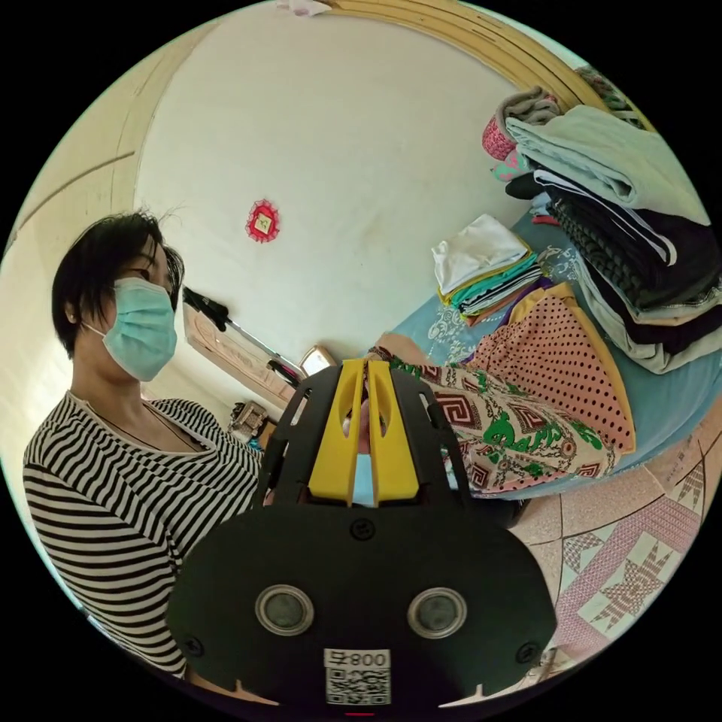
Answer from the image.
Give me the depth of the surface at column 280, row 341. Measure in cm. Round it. About 186 centimetres from the camera.
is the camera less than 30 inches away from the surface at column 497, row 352 Yes
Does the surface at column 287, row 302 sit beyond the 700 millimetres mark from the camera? Yes
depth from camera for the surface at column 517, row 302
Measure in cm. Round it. Approximately 53 centimetres.
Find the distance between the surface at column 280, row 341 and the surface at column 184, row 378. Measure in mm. Approximately 2719 millimetres.
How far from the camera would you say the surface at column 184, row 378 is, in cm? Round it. It's roughly 298 centimetres from the lens.
